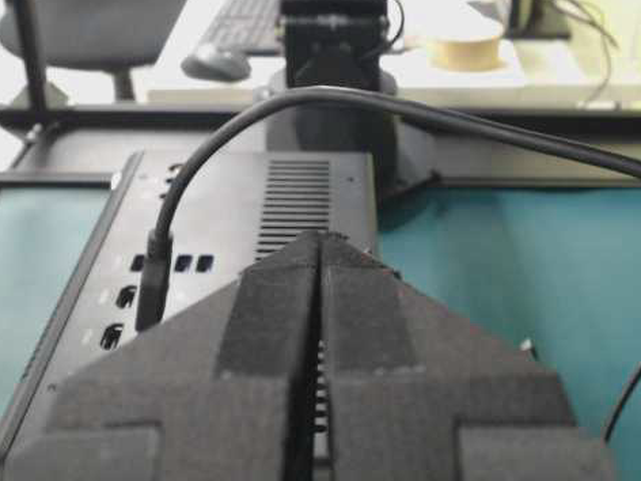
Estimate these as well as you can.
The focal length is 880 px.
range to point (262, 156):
41 cm
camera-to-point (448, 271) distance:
55 cm
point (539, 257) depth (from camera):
57 cm
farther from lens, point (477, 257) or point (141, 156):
Point (477, 257)
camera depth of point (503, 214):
62 cm
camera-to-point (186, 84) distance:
89 cm
